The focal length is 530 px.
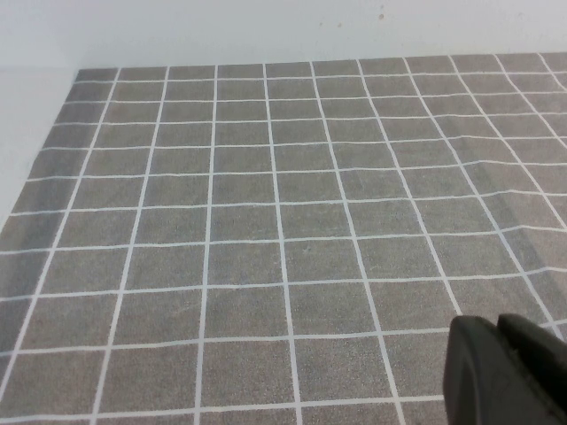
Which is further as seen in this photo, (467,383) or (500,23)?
(500,23)

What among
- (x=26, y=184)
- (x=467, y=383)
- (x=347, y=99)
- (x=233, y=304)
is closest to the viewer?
(x=467, y=383)

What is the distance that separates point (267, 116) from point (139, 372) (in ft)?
0.920

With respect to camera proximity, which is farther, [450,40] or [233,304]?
[450,40]

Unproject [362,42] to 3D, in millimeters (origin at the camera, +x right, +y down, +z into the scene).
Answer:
(88, -189, 575)

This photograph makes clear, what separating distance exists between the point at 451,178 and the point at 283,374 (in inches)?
8.65

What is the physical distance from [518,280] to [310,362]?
5.67 inches

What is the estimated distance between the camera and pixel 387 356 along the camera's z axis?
292 millimetres

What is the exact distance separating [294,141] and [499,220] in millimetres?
177

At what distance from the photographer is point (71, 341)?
11.81 inches

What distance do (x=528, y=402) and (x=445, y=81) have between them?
51.3cm

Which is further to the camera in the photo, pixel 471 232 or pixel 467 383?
pixel 471 232

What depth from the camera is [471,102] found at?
1.683 feet

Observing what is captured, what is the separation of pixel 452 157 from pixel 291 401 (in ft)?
0.851

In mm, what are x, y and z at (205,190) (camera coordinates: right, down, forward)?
(-57, -22, 406)

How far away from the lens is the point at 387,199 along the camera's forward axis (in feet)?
1.304

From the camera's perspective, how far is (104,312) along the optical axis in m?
0.315

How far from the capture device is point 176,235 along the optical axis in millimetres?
366

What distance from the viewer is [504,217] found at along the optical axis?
0.380 meters

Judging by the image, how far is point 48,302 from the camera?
32.1 cm

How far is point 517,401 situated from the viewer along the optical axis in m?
0.078

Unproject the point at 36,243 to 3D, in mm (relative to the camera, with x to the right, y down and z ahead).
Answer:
(-163, 16, 360)

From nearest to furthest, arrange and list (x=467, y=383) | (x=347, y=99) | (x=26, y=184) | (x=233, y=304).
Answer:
(x=467, y=383) < (x=233, y=304) < (x=26, y=184) < (x=347, y=99)
